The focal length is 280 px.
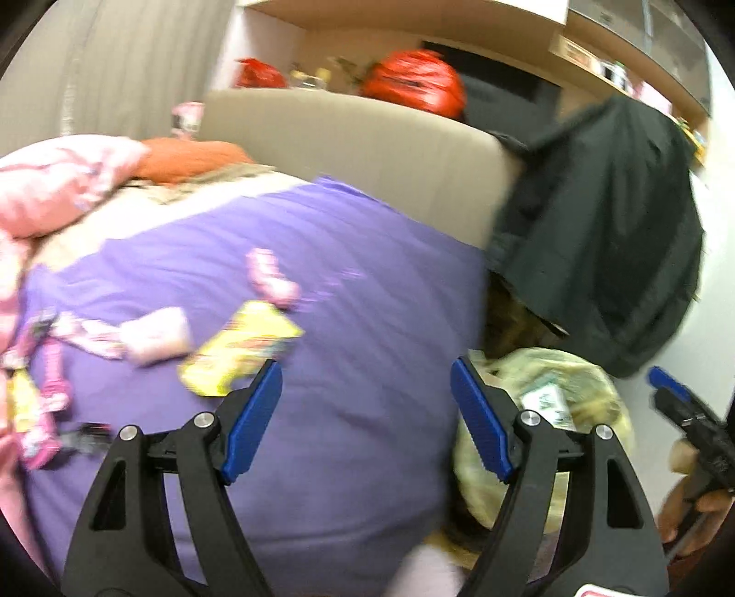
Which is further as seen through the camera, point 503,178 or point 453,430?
point 503,178

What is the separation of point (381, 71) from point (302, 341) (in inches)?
38.48

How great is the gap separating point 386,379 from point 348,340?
7.0 centimetres

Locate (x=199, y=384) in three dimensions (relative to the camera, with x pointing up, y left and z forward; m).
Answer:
(-0.082, 0.149, 0.213)

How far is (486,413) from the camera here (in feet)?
0.246

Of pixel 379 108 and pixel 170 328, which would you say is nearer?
pixel 170 328

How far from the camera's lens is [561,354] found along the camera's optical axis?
0.336 metres

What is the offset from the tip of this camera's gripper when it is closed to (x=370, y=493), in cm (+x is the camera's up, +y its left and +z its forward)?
(-12.8, -0.5, 5.6)

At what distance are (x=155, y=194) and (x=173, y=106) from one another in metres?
1.580

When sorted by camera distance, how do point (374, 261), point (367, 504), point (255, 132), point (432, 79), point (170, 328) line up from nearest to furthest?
point (367, 504) → point (170, 328) → point (374, 261) → point (432, 79) → point (255, 132)

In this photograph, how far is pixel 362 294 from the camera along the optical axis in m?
0.422

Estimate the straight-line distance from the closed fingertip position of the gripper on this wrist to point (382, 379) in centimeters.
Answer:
17.4

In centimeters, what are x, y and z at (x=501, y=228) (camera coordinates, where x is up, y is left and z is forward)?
(17.0, -35.9, 66.0)

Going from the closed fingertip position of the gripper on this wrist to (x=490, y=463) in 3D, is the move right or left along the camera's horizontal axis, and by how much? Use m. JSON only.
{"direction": "right", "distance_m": 0.037}

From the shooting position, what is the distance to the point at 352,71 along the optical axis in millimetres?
1223

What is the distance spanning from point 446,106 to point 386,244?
0.591m

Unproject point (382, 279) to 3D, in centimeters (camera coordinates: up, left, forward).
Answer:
(2.3, -3.0, 47.3)

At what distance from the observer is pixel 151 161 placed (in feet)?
2.022

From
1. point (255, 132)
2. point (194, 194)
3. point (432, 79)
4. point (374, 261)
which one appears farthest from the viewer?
point (255, 132)

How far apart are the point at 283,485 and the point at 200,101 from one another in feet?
7.869

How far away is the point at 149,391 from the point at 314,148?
906 mm

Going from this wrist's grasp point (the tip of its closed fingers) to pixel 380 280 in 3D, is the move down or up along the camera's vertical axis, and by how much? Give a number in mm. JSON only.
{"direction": "up", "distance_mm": 56}

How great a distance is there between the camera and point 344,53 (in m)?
1.183

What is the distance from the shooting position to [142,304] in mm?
283

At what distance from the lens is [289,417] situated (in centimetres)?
23.3

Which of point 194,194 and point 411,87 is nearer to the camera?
point 194,194

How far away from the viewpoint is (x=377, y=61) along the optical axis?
114.5 centimetres
